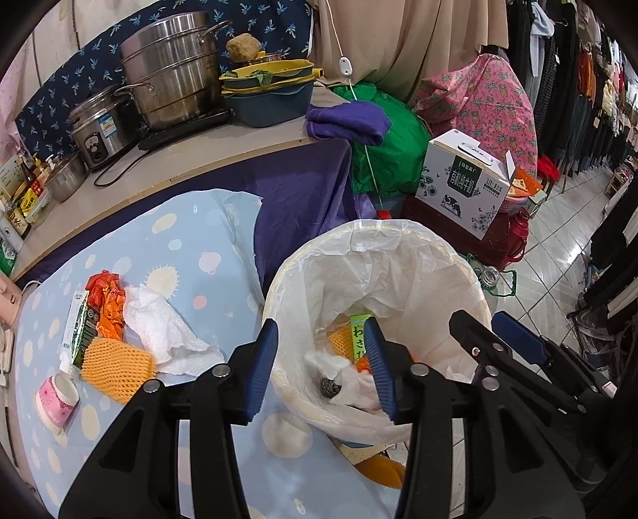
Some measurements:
Q: Does the spot at (x=300, y=70) sit beyond the 18 cm mark from the camera?
A: Yes.
Q: Is the camera more than 70 cm away from the spot at (x=426, y=325)?
A: No.
Q: Along the viewing direction, how far away is the spot at (x=172, y=261) in centimetres? A rough figure will do.
A: Approximately 32 cm.
Q: Tell me how far into the scene the spot at (x=354, y=52) sits, measured from the camera. Measure in centimetres. A rough figure will do.
A: Approximately 62 cm.
Q: does the spot at (x=380, y=277) exceed 20 cm in distance from the camera
A: Yes.
Q: Let me know the depth of the spot at (x=162, y=88). Measure in centimetres. A rough figure will do.
A: Approximately 41 cm.
Q: Find the depth of the spot at (x=405, y=228). Measure in centimetres. A rough figure will do.
A: Approximately 30 cm.
